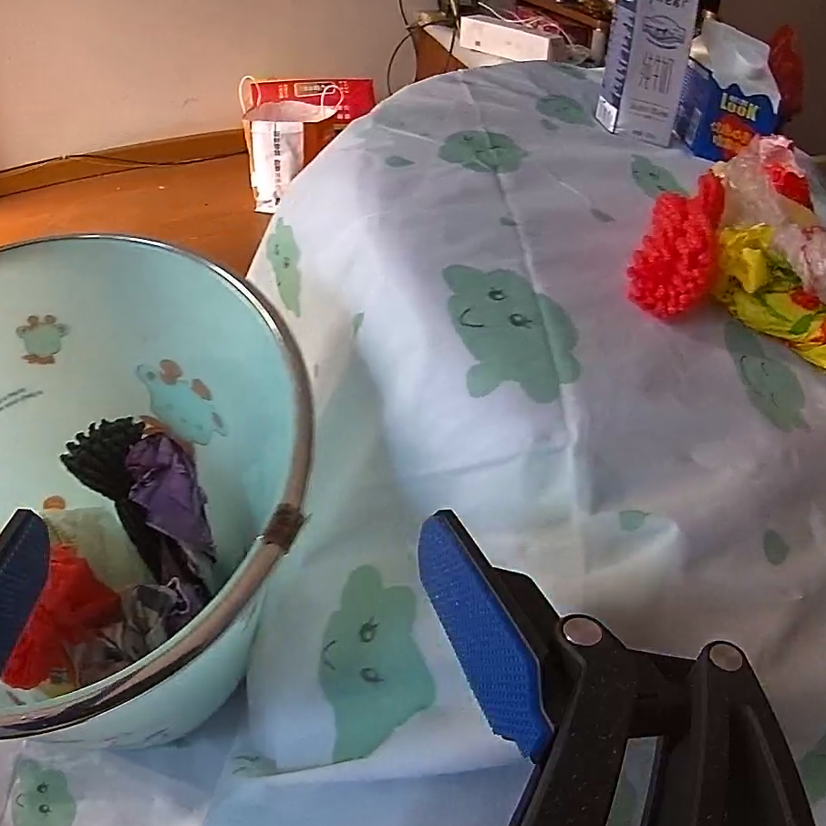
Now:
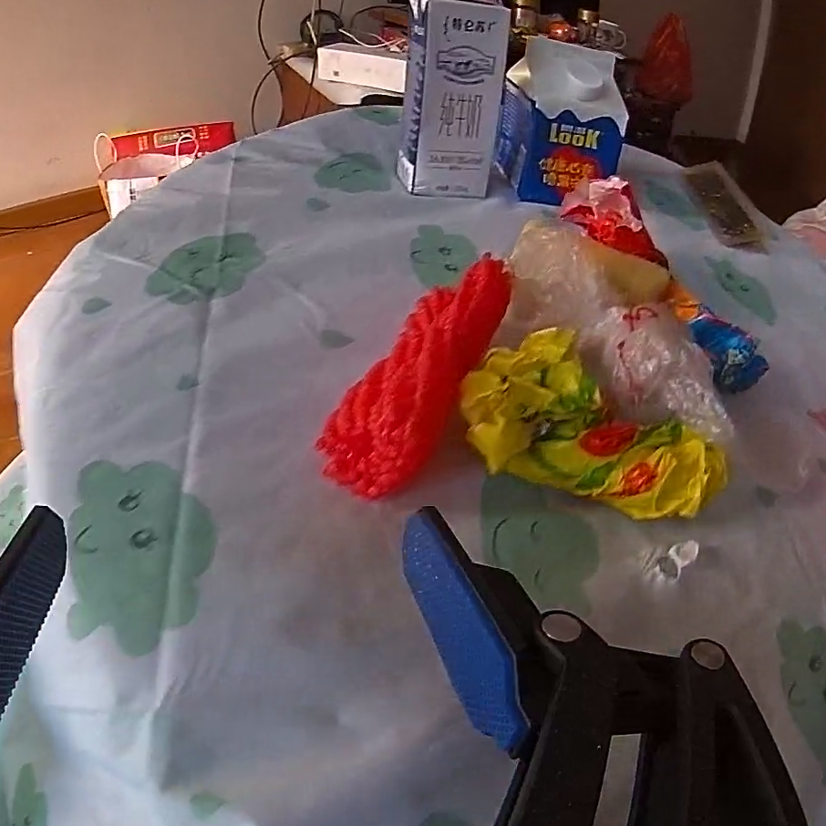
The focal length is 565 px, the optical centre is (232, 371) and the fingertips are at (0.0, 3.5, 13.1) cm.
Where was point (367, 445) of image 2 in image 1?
[670, 271]
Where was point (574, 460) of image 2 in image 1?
[789, 309]
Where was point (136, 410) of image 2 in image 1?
[474, 234]
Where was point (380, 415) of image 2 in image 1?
[681, 246]
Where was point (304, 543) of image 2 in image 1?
[634, 339]
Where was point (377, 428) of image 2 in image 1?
[681, 256]
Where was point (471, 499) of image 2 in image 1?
[719, 338]
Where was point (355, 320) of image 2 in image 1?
[611, 207]
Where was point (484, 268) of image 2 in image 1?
[711, 177]
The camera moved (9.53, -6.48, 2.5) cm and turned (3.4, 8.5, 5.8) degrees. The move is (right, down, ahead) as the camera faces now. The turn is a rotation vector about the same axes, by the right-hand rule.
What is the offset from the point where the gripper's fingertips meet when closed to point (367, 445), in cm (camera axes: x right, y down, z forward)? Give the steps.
Match in image 1: (670, 271)
Lens distortion: too large to triangulate
Depth by eye ~ 16.5 cm
Right of the camera = (x - centre x) * depth / focal length = (367 - 232) * 16.5 / 565 = 3.9 cm
Down from the camera = (y - centre y) * depth / focal length = (445 - 371) * 16.5 / 565 = 2.2 cm
Offset = (right, down, depth) - fingertips = (3.9, 2.2, 16.5) - (0.0, 3.5, 13.1) = (3.9, -1.3, 3.4) cm
Between the fingers? no
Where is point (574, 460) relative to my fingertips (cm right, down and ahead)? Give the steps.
Match in image 1: (789, 309)
Lens distortion: too large to triangulate
Depth by eye ~ 16.0 cm
Right of the camera ~ 11.3 cm
Down from the camera ~ 3.0 cm
Offset = (right, down, depth) - fingertips = (11.3, 3.0, 16.0) - (0.0, 3.5, 13.1) = (11.3, -0.5, 2.9) cm
Between the fingers? no
